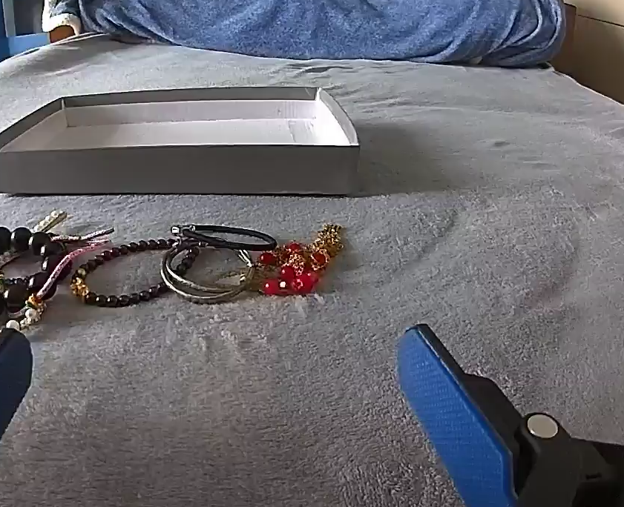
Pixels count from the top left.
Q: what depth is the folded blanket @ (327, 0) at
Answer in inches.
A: About 39.6 in
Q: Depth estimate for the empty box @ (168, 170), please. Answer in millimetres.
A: About 302 mm
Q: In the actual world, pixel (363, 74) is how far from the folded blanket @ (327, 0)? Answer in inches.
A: About 15.9 in
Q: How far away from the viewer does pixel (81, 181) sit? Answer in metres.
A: About 0.297 m
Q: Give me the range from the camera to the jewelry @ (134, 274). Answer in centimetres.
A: About 23.2 cm
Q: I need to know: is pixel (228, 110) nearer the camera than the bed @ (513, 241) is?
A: No
